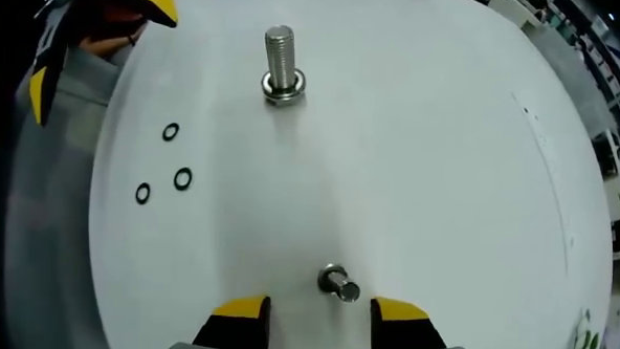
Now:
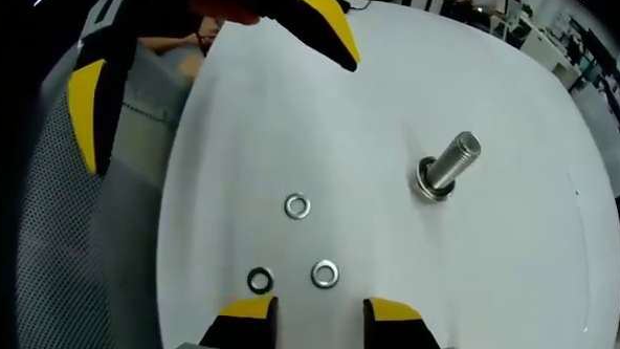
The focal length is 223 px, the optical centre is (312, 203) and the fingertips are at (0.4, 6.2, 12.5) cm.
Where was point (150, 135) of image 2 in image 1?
[89, 114]
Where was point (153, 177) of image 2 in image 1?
[88, 146]
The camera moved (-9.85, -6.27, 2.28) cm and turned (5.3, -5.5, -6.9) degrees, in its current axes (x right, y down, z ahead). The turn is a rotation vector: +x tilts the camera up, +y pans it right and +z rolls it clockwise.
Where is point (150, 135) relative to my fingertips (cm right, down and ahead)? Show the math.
Match in image 1: (89, 114)
Lens distortion: too large to triangulate
Depth by eye ~ 18.1 cm
Right of the camera ~ -17.0 cm
Down from the camera ~ -7.1 cm
Offset = (right, down, depth) - fingertips = (-17.0, -7.1, 18.1) - (0.4, 6.2, 12.5) = (-17.4, -13.3, 5.6) cm
Between the fingers? no
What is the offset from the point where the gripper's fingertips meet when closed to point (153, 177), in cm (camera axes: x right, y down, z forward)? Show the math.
Match in image 1: (88, 146)
Lens distortion: too large to triangulate
Depth by eye ~ 18.1 cm
Right of the camera ~ -15.9 cm
Down from the camera ~ -2.5 cm
Offset = (right, down, depth) - fingertips = (-15.9, -2.5, 18.1) - (0.4, 6.2, 12.5) = (-16.3, -8.7, 5.6) cm
Between the fingers? no
